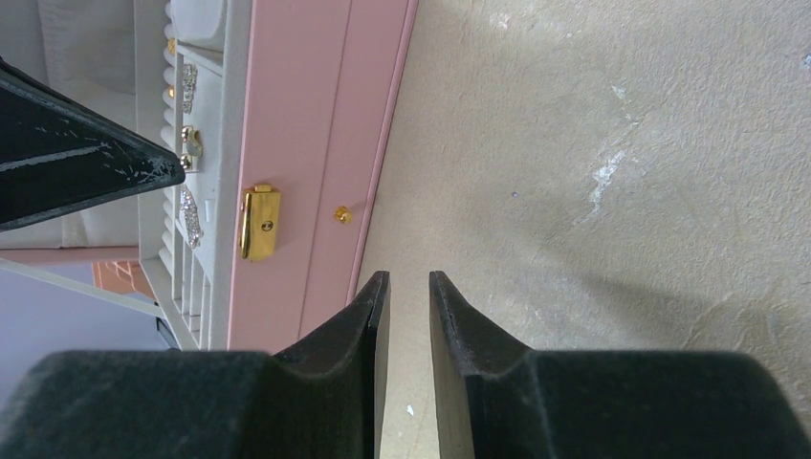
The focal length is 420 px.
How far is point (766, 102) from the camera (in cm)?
11.0
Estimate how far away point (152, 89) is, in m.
0.28
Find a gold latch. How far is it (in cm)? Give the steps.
Pixel: (260, 196)
Endpoints: (241, 221), (278, 224)
Apparent size = √((278 − 241)² + (224 − 221)²) = 37 px
Physical size ≈ 1.6 cm
Depth = focal length × physical size / apparent size = 420 × 1.6 / 37 = 18.2 cm
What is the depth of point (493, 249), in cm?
18.0
